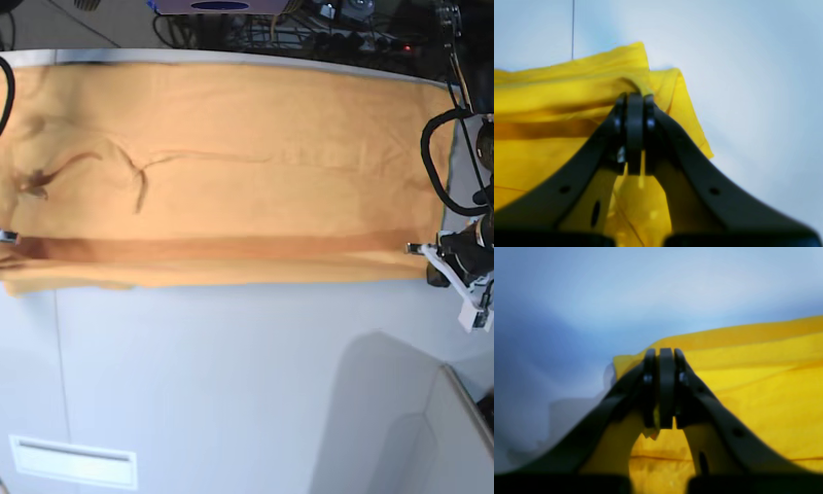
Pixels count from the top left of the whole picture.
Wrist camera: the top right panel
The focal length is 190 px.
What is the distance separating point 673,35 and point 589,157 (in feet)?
0.538

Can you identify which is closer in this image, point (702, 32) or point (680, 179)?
point (680, 179)

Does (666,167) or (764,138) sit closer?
(666,167)

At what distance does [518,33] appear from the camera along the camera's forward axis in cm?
18.1

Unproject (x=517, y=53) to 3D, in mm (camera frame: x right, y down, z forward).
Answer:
(-147, -73, 180)

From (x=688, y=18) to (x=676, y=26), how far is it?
0.014m

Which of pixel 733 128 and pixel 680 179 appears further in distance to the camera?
pixel 733 128

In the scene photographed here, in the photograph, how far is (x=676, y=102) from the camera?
0.178 metres

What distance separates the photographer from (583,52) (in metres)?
0.185

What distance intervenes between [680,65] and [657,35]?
0.126 ft

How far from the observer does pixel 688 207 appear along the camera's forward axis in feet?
0.215

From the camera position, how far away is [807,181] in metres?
0.191

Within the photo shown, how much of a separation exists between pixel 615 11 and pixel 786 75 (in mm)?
183

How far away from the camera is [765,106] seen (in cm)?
19.4

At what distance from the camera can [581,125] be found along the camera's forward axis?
0.167 m

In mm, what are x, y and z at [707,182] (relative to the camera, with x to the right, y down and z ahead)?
(16, 19, 62)

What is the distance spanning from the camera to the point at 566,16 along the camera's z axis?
0.609 feet
